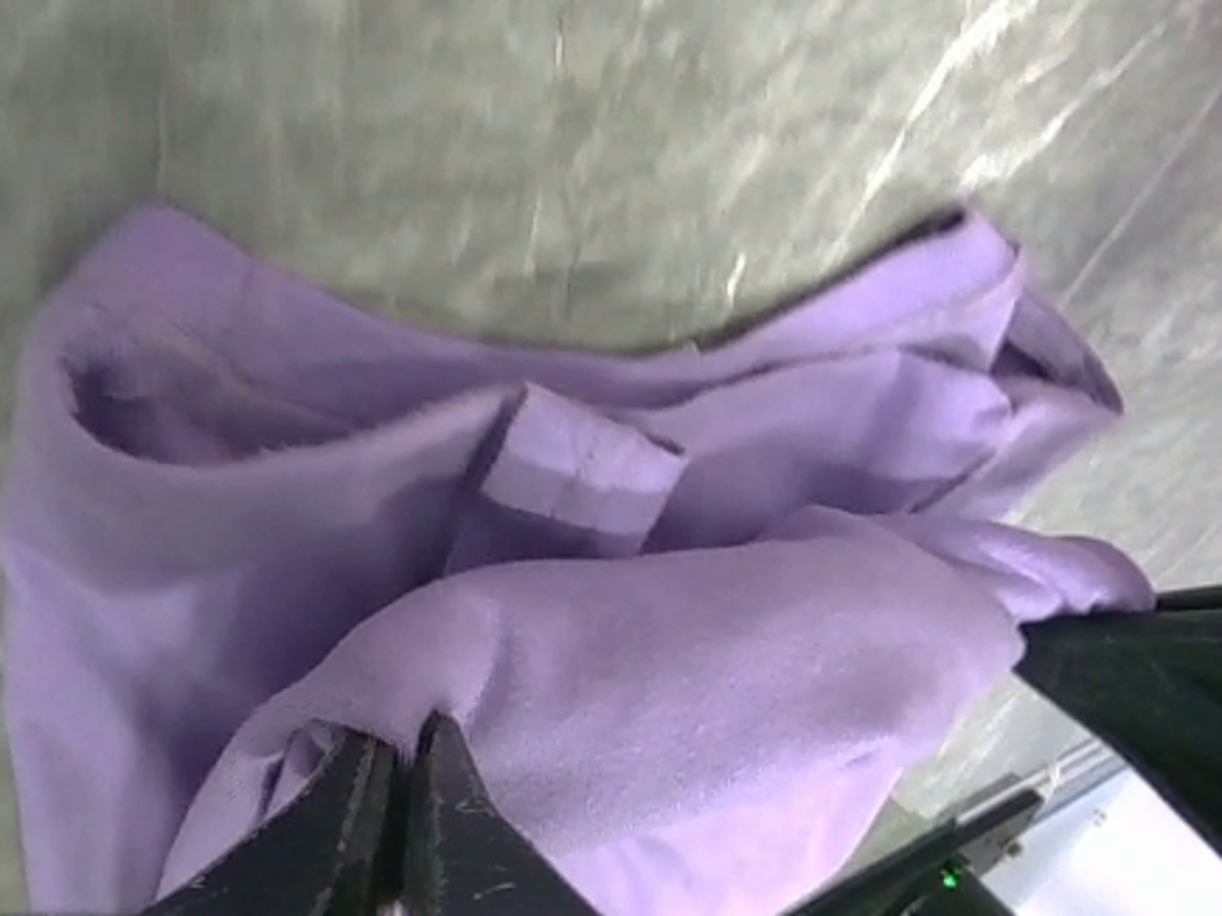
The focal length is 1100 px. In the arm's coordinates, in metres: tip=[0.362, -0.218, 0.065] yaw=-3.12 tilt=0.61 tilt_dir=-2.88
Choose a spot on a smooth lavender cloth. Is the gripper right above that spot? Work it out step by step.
Smooth lavender cloth: at (700, 591)
Where the gripper would land: (288, 584)
Offset right in the picture ≈ 0.059 m
Offset up in the picture ≈ -0.008 m
Picture right, in the arm's axes = (cos(yaw), sin(yaw)) = (cos(-3.12), sin(-3.12)) = (-1.000, -0.022)
Picture up, in the arm's axes = (-sin(yaw), cos(yaw)) = (0.022, -1.000)
Move = offset right × picture right + offset up × picture up = 0.059 × (-1.000, -0.022) + (-0.008) × (0.022, -1.000) = (-0.059, 0.007) m
Target = tip + move = (0.362, -0.218) + (-0.059, 0.007) = (0.303, -0.211) m
Distance to move = √((-0.059)² + 0.007²) = 0.059 m
Lined up (within 0.02 m)? 0.059 ≥ 0.02, so no
